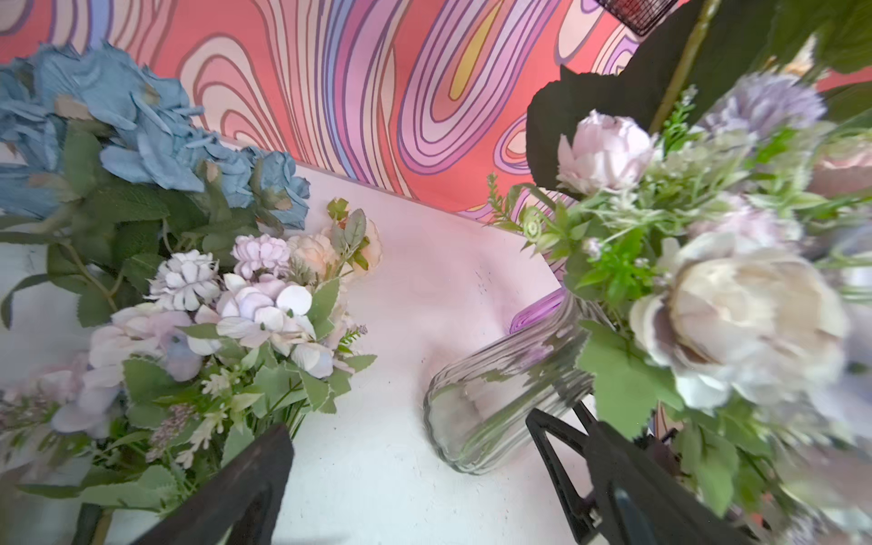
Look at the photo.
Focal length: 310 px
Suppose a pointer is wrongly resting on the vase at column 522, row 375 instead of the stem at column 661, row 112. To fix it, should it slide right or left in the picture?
right
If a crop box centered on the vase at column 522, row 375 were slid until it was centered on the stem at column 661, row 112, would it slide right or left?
right
